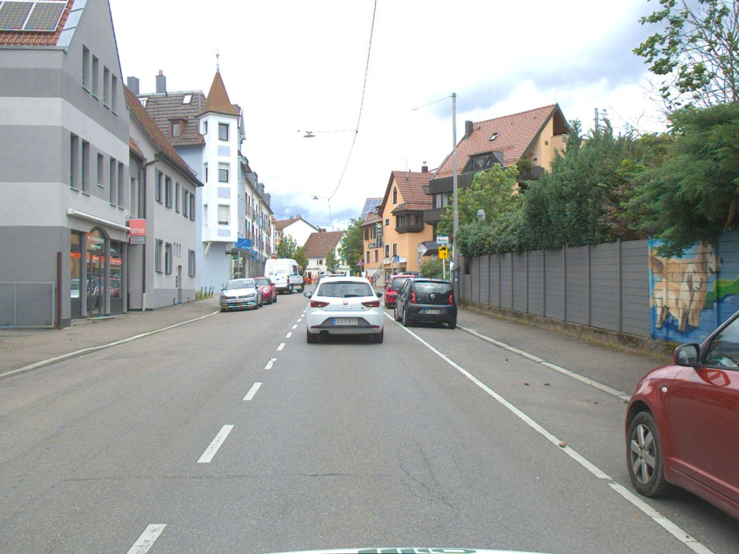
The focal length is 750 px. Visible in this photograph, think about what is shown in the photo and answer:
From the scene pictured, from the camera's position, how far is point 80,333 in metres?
21.1

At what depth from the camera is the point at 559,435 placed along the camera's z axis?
7.42 meters

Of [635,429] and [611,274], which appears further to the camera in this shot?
[611,274]

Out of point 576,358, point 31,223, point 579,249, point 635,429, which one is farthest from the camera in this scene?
point 31,223

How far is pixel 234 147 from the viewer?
189 ft

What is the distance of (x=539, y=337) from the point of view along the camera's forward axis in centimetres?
1823

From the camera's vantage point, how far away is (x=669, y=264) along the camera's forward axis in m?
13.4

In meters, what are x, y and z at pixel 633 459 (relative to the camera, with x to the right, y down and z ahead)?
(2.22, 1.46, 6.25)

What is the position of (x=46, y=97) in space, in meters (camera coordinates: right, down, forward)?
(-9.73, -5.15, 22.54)

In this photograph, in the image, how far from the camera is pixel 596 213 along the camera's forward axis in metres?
16.4

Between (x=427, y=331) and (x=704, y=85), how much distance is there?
398 inches

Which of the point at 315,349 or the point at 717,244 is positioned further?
the point at 315,349

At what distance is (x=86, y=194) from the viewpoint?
80.4 ft

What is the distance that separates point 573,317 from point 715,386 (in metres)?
14.4

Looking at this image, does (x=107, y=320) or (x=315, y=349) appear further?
(x=107, y=320)

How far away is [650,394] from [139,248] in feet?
101

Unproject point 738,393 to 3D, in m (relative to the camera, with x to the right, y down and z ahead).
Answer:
(2.15, 0.65, 4.33)

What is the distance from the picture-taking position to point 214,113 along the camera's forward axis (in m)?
56.6

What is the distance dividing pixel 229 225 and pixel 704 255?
48.2 meters

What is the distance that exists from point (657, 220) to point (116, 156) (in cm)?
2194

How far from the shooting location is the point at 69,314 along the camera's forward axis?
75.3 ft

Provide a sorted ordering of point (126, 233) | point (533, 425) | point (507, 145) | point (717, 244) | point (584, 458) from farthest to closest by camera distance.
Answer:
point (507, 145)
point (126, 233)
point (717, 244)
point (533, 425)
point (584, 458)

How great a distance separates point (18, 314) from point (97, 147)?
649cm
